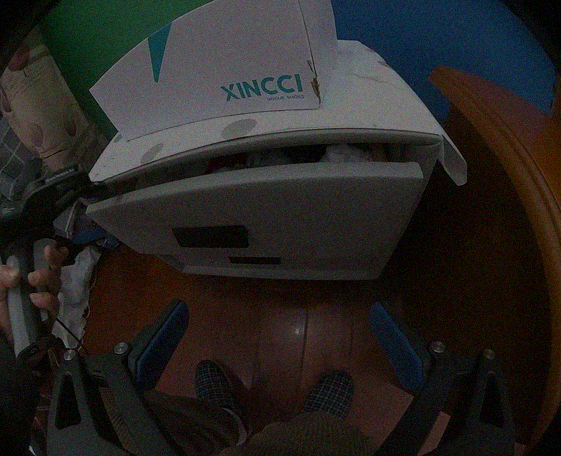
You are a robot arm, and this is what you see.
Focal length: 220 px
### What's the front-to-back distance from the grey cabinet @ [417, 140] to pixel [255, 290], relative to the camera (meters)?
0.451 meters

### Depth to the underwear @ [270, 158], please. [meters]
0.271 meters

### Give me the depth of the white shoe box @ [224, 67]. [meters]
0.139 meters

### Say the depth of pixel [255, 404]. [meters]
0.434 meters

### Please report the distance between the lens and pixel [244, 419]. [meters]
0.398 meters

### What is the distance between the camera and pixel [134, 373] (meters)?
0.054 meters

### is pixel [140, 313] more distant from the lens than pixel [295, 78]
yes

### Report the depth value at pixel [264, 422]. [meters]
0.404 meters

